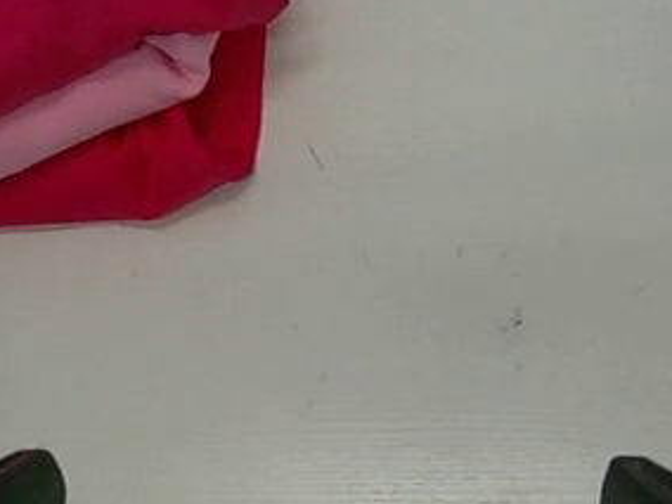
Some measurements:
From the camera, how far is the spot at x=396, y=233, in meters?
I'd say 0.460 m.

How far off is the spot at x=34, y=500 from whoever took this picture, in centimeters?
14.2 cm, roughly.

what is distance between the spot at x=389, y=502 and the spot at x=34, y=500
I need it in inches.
Looks like 11.4 in.

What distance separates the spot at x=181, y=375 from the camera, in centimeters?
Roughly 44.7 cm from the viewpoint.

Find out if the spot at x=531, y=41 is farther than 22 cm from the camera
Yes

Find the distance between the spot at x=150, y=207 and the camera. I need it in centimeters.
Estimated at 46.2 cm.

